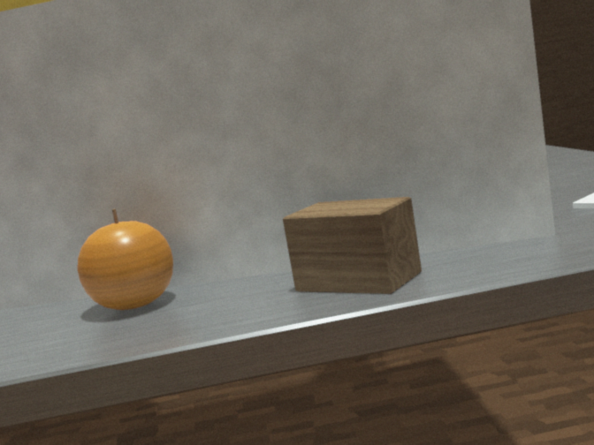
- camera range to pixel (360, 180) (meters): 0.52
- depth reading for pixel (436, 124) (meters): 0.50
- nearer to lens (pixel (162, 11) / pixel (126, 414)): pixel (162, 11)
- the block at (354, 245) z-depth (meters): 0.44
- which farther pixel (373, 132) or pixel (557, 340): pixel (557, 340)
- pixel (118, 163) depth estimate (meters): 0.54
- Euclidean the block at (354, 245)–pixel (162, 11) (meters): 0.22
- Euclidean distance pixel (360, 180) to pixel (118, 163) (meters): 0.18
